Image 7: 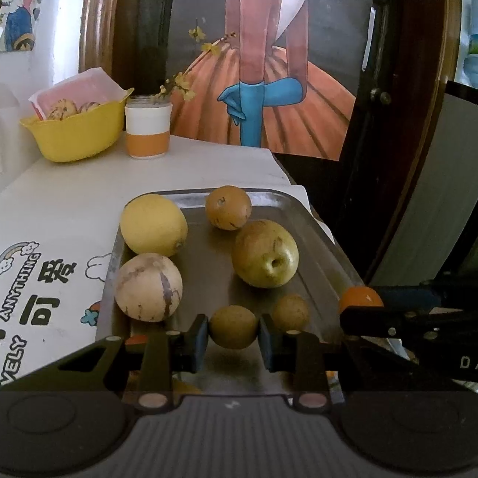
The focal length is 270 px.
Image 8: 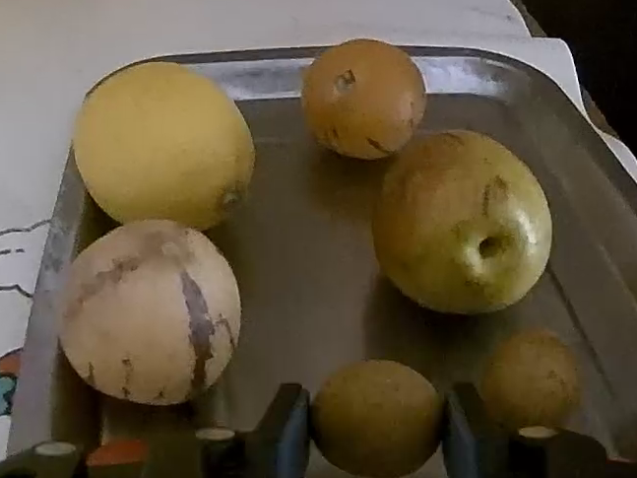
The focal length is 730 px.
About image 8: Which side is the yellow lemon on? Left
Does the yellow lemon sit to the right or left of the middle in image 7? Left
